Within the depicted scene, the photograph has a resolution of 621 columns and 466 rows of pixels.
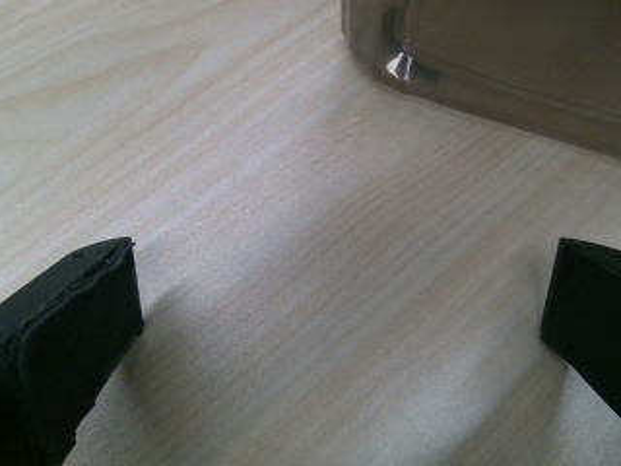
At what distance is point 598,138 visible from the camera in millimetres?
125

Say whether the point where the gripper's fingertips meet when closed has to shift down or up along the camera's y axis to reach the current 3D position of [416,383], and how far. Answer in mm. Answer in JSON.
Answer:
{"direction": "down", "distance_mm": 27}

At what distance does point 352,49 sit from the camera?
5.53 inches

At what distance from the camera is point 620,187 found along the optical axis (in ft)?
0.389

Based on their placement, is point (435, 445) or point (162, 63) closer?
point (435, 445)

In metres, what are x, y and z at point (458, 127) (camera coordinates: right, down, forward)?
(0.045, -0.032, 0.127)

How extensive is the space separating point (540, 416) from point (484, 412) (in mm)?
12

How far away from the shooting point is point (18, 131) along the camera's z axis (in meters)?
0.125

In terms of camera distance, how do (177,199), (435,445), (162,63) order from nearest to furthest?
1. (435,445)
2. (177,199)
3. (162,63)

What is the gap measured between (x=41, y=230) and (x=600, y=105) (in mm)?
168

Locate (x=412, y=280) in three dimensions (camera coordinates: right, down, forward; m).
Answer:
(0.026, 0.012, 0.107)

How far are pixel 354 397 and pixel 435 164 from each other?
68mm

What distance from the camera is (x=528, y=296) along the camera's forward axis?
105 mm

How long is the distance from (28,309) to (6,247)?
2.50 inches

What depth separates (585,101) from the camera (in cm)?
13.1

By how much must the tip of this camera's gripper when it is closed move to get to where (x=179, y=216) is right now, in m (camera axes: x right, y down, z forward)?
(-0.043, -0.012, 0.000)

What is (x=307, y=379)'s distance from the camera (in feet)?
0.316

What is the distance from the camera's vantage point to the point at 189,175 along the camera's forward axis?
0.119m

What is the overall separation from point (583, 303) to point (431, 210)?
0.147 ft

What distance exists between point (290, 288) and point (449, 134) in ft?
0.218

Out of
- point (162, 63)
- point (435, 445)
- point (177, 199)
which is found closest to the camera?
point (435, 445)

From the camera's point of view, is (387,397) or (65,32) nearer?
(387,397)

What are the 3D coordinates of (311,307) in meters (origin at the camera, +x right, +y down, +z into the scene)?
(0.000, 0.018, 0.103)

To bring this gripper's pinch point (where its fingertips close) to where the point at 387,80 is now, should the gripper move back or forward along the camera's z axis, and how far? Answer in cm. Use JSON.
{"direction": "forward", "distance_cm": 2.1}

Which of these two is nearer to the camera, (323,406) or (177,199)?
(323,406)

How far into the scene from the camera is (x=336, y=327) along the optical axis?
0.101 metres

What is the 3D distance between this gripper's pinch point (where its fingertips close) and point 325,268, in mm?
7
